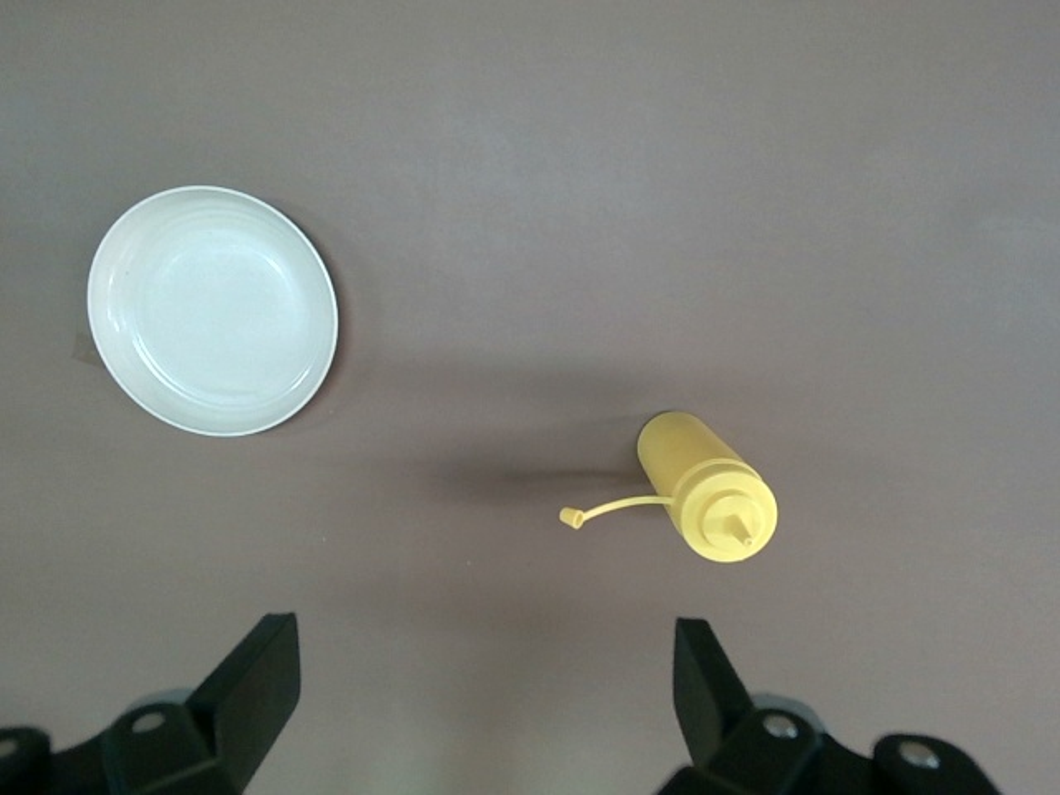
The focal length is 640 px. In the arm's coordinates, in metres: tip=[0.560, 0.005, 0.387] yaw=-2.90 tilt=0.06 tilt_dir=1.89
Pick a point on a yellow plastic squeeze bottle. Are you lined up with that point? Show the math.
Yellow plastic squeeze bottle: at (719, 504)
Spot straight below the gripper: (514, 389)
Offset right in the picture ≈ 0.128 m
Offset up in the picture ≈ -0.046 m
Picture right, in the arm's axes = (cos(yaw), sin(yaw)) = (cos(-2.90), sin(-2.90)) = (-0.971, -0.239)
Picture up, in the arm's axes = (-sin(yaw), cos(yaw)) = (0.239, -0.971)
Move = offset right · picture right + offset up · picture up = 0.128 · (-0.971, -0.239) + (-0.046) · (0.239, -0.971) = (-0.135, 0.014) m
Goal = tip + move = (0.560, 0.005) + (-0.135, 0.014) = (0.425, 0.019) m
Length of the move = √((-0.135)² + 0.014²) = 0.136 m
Lined up (within 0.02 m)? 0.136 ≥ 0.02, so no
